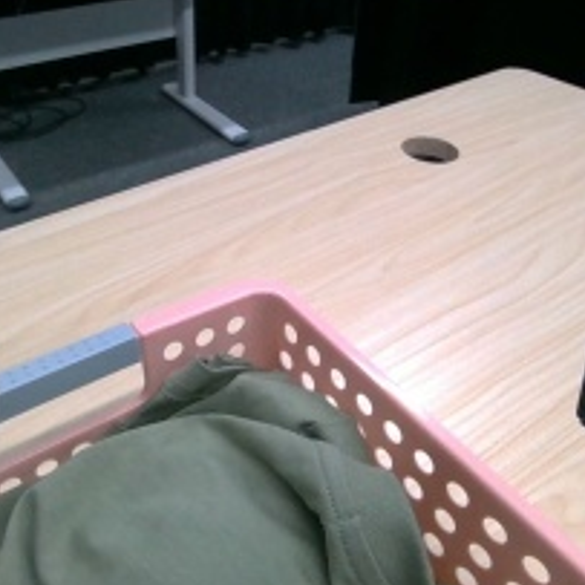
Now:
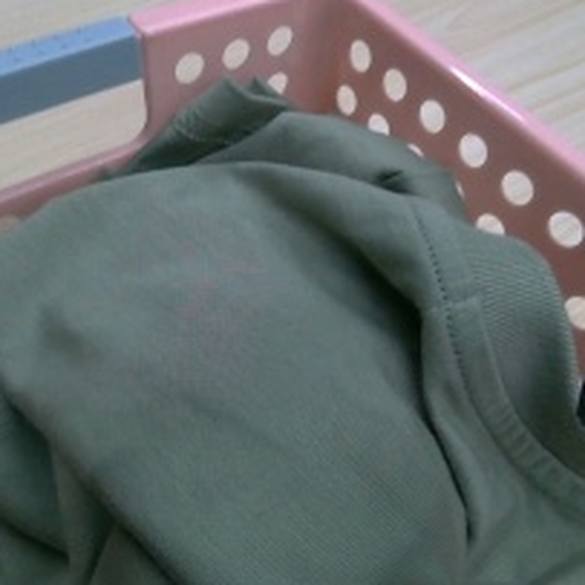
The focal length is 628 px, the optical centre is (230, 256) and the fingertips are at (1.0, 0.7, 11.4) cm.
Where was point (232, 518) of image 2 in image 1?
out of view
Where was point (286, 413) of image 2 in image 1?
out of view
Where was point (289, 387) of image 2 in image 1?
out of view
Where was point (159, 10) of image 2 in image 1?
[152, 315]
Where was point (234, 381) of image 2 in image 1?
[198, 582]
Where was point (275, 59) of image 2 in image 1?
[233, 336]
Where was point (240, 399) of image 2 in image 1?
out of view
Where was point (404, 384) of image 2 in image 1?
[318, 580]
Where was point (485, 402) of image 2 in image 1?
out of view
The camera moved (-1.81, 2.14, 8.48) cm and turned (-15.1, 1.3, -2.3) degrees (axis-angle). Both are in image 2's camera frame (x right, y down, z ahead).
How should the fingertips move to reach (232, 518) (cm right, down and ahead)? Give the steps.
Same point in image 1: out of view, so can't triangulate
Depth by eye ≈ 11.0 cm
Right of the camera = (x − centre x) × depth / focal length = (232 − 230) × 11.0 / 628 = 0.0 cm
Down from the camera = (y − centre y) × depth / focal length = (518 − 256) × 11.0 / 628 = 4.6 cm
From the fingertips = (right, down, depth) − fingertips = (0.0, 4.6, 11.0) − (1.0, 0.7, 11.4) = (-1.0, 3.9, -0.4) cm
Is that point where the fingertips would close? no
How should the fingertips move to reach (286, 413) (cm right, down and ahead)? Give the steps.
Same point in image 1: out of view, so can't triangulate
Depth by eye ≈ 12.3 cm
Right of the camera = (x − centre x) × depth / focal length = (286 − 230) × 12.3 / 628 = 1.1 cm
Down from the camera = (y − centre y) × depth / focal length = (413 − 256) × 12.3 / 628 = 3.1 cm
From the fingertips = (right, down, depth) − fingertips = (1.1, 3.1, 12.3) − (1.0, 0.7, 11.4) = (0.1, 2.4, 0.9) cm
Is that point where the fingertips would close? no
